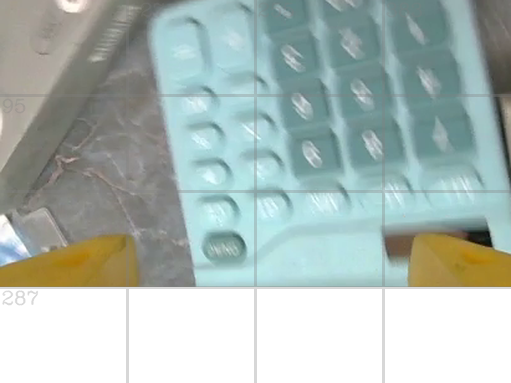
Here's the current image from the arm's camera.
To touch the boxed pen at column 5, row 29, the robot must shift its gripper 10.7 centimetres to the left, 0.4 centimetres up and 11.3 centimetres forward.
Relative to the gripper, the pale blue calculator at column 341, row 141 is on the right.
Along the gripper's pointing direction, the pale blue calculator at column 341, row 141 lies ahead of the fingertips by 7.0 centimetres.
